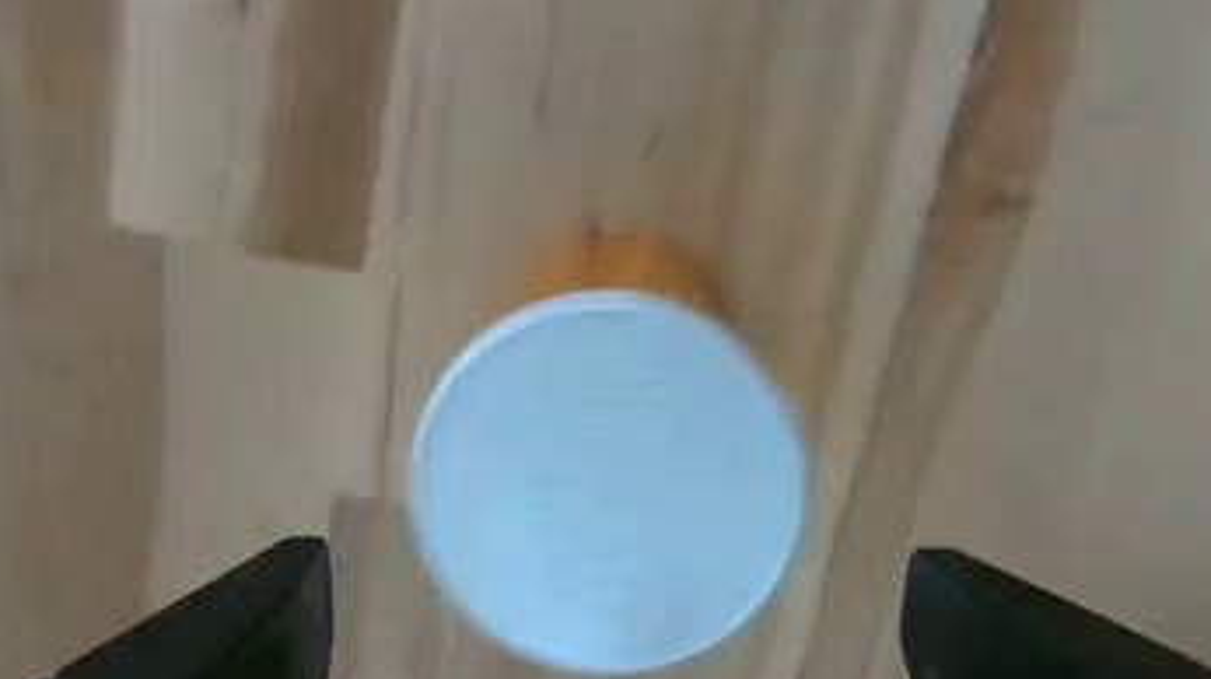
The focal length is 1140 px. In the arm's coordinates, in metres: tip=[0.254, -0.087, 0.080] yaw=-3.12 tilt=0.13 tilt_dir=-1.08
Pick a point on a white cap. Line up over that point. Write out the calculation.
White cap: pixel (607, 481)
Where the gripper would land: (632, 530)
Gap right in the picture ≈ -0.003 m
Gap up in the picture ≈ 0.006 m
Picture right, in the arm's axes = (cos(yaw), sin(yaw)) = (cos(-3.12), sin(-3.12)) = (-1.000, -0.022)
Picture up, in the arm's axes = (-sin(yaw), cos(yaw)) = (0.022, -1.000)
Move = gap right * picture right + gap up * picture up = -0.003 * (-1.000, -0.022) + 0.006 * (0.022, -1.000) = (0.003, -0.006) m
Target = tip + move = (0.254, -0.087) + (0.003, -0.006) = (0.257, -0.093) m
Length of the move = sqrt(0.003^2 + (-0.006)^2) = 0.007 m
Lined up before the move (within 0.02 m)? 0.007 < 0.02, so yes
